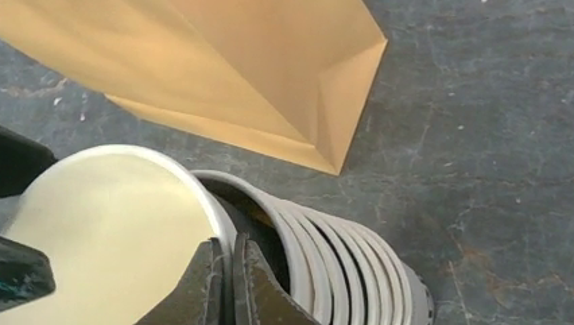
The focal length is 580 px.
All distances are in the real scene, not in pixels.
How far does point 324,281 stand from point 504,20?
0.964ft

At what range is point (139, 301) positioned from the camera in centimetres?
20.3

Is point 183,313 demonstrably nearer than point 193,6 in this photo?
Yes

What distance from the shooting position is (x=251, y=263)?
123 mm

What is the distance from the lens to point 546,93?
0.396 metres

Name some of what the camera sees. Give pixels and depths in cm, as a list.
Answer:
- topmost cream-white paper cup (99, 240): 19.0 cm

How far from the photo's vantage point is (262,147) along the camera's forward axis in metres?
0.453

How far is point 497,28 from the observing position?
42.3 cm

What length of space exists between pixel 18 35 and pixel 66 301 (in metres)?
0.238

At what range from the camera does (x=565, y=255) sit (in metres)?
0.363

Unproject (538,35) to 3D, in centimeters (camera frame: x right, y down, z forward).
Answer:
(16.7, -8.4, 41.0)

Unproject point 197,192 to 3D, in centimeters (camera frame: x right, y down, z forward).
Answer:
(-2.4, 0.8, 15.2)

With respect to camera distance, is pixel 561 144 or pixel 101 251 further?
pixel 561 144

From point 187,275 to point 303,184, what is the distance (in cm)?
33.7

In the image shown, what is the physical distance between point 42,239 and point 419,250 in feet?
0.913

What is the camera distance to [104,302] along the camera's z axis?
0.196 m

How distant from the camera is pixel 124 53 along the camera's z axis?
0.324m

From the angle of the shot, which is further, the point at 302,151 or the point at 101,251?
the point at 302,151
